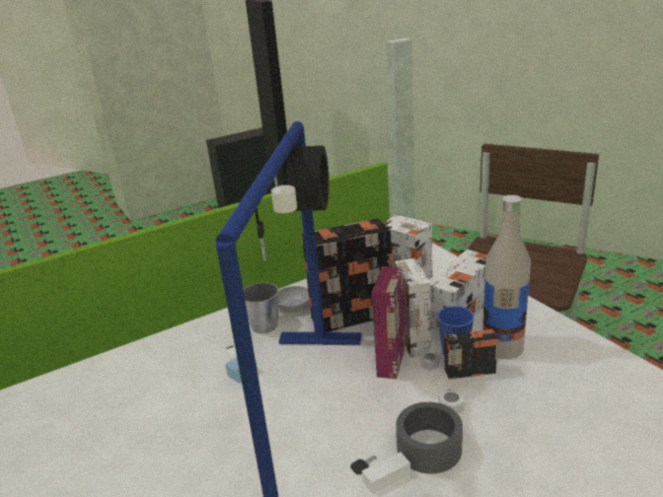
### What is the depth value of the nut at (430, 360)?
42.4 in.

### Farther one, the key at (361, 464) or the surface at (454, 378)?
The surface at (454, 378).

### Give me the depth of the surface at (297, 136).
37.0 in.

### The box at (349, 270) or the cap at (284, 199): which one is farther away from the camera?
The box.

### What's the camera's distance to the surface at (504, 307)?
40.8 in.

